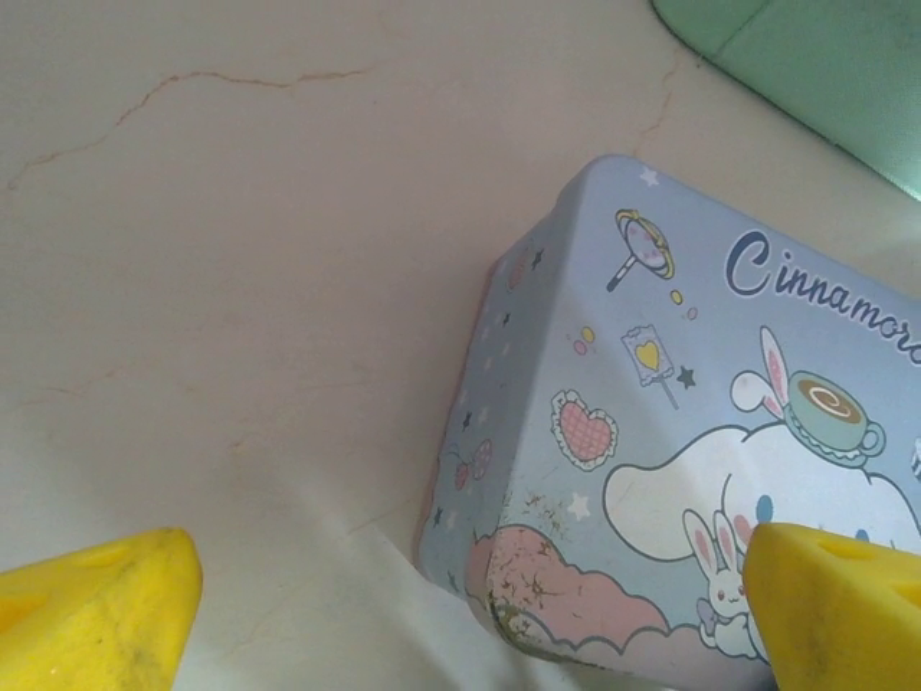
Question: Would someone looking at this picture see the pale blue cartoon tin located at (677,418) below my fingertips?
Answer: No.

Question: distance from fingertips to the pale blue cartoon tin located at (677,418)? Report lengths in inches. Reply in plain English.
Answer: The fingertips are 2.9 inches from the pale blue cartoon tin located at (677,418).

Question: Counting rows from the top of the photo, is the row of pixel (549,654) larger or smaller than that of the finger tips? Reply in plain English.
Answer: The row number is larger for pixel (549,654).

